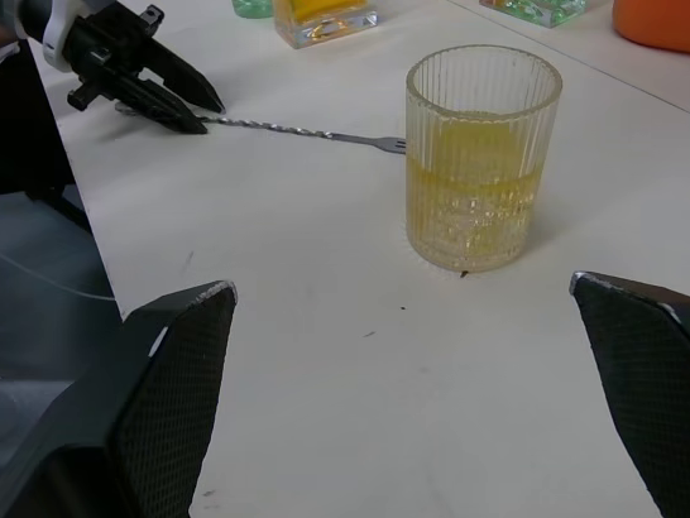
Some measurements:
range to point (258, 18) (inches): 20.4
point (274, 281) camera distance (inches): 10.3
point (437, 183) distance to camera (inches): 9.3
